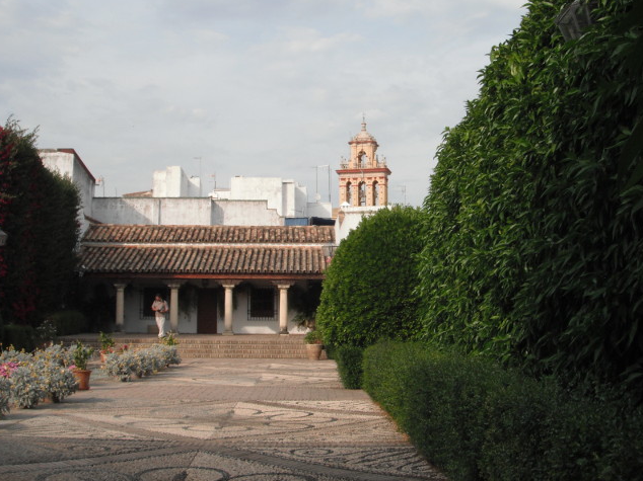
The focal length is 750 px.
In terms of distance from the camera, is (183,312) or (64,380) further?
(183,312)

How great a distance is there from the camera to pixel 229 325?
28.1 m

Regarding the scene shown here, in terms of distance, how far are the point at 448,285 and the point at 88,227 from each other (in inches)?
1024

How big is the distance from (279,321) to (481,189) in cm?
2285

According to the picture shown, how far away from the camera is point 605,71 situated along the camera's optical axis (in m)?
4.44

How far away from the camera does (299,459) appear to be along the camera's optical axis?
7.02 m

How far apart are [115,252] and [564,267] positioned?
87.4ft

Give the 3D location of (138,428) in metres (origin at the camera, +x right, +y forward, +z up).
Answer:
(-2.16, 8.92, -2.22)

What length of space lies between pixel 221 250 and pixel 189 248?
4.38 feet

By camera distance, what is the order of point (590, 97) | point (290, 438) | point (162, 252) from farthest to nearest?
1. point (162, 252)
2. point (290, 438)
3. point (590, 97)

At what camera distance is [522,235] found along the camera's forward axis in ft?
18.7

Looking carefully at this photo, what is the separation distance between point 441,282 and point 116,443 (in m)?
3.92

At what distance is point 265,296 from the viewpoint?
29902mm

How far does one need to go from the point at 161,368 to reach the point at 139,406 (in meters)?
7.47

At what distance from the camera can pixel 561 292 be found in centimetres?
491

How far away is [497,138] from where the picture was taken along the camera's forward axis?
675 centimetres

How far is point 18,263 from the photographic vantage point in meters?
22.7

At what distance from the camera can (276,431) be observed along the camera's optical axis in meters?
8.78

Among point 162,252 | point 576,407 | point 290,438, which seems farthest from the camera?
point 162,252

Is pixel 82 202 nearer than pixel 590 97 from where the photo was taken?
No

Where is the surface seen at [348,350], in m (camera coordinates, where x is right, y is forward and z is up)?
(0.49, 13.65, -2.00)

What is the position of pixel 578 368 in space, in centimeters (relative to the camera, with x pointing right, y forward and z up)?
(165, 482, -82)

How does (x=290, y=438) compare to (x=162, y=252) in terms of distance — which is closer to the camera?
(x=290, y=438)
